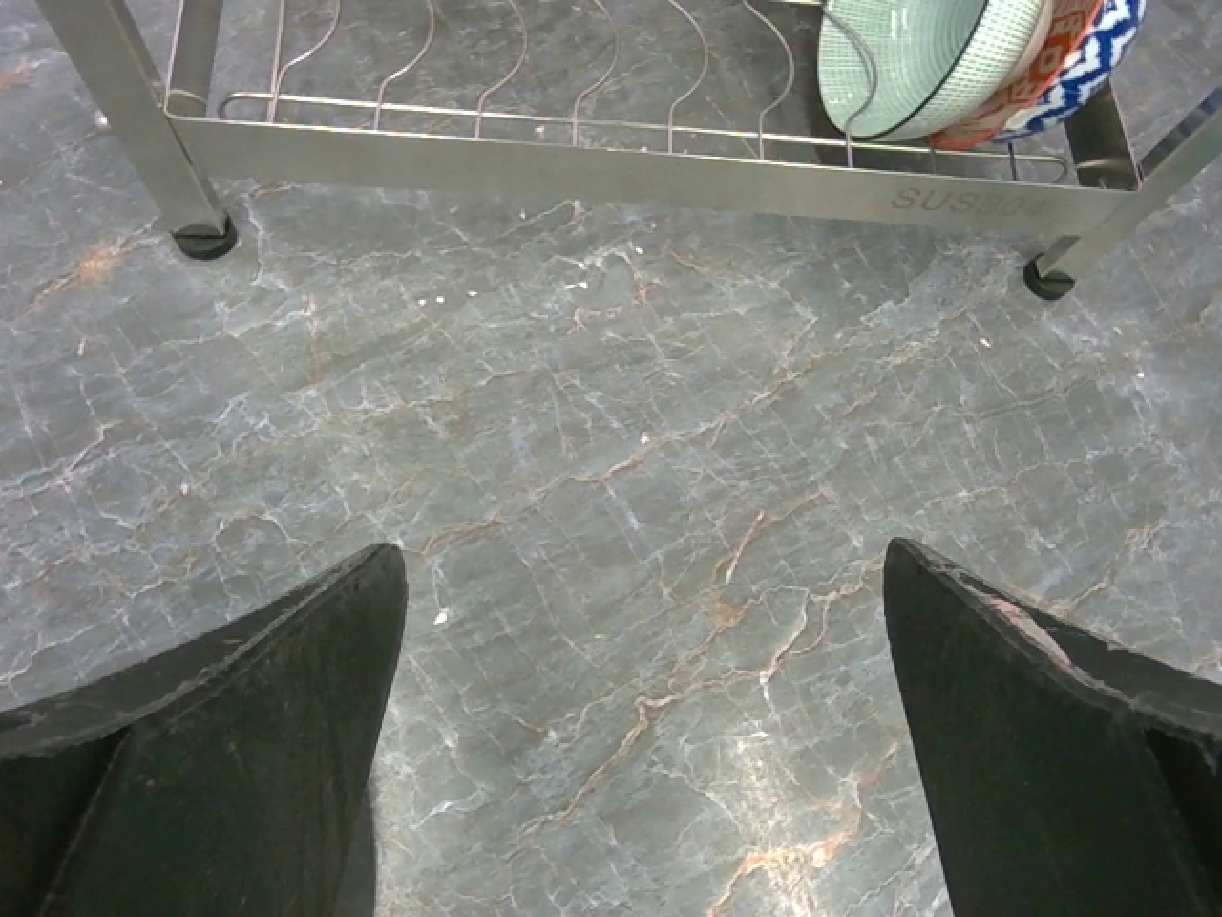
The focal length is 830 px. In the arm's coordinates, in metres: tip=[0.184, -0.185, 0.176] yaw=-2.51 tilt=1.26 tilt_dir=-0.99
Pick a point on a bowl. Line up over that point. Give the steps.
Bowl: pixel (917, 56)
Spot straight below the gripper: (570, 678)
Error right in the image ≈ 0.134 m
Error up in the image ≈ 0.251 m
Image right, in the arm's axes = (cos(yaw), sin(yaw)) = (cos(-2.51), sin(-2.51)) = (-0.807, -0.590)
Image up, in the arm's axes = (-sin(yaw), cos(yaw)) = (0.590, -0.807)
Move = error right * image right + error up * image up = 0.134 * (-0.807, -0.590) + 0.251 * (0.590, -0.807) = (0.040, -0.282) m
Target = tip + move = (0.184, -0.185) + (0.040, -0.282) = (0.224, -0.467) m
Length of the move = sqrt(0.040^2 + (-0.282)^2) = 0.285 m
Already lined up (within 0.02 m)? 0.285 >= 0.02, so no
